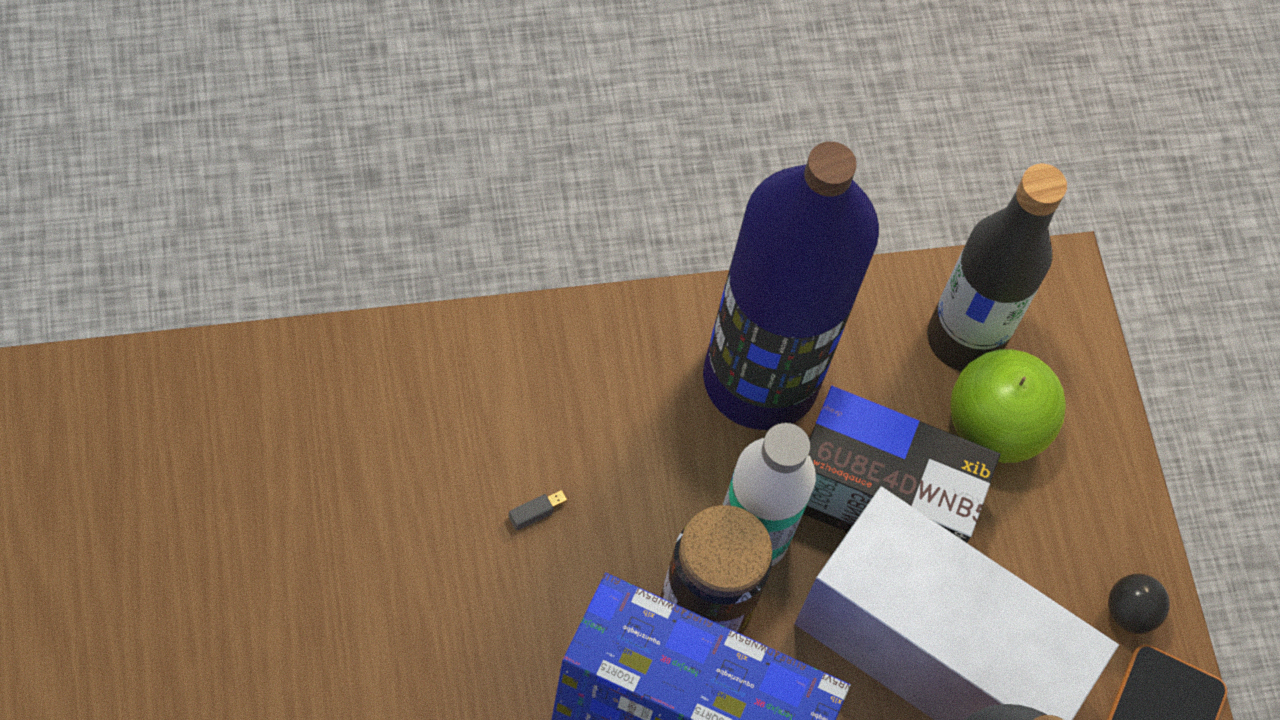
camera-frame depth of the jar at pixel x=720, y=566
About 1.40m.
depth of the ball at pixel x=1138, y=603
About 1.50m.
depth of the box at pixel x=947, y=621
About 1.42m.
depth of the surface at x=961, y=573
About 1.44m.
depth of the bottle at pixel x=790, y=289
About 1.38m.
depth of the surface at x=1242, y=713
About 2.16m.
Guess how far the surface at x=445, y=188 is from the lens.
About 2.34m.
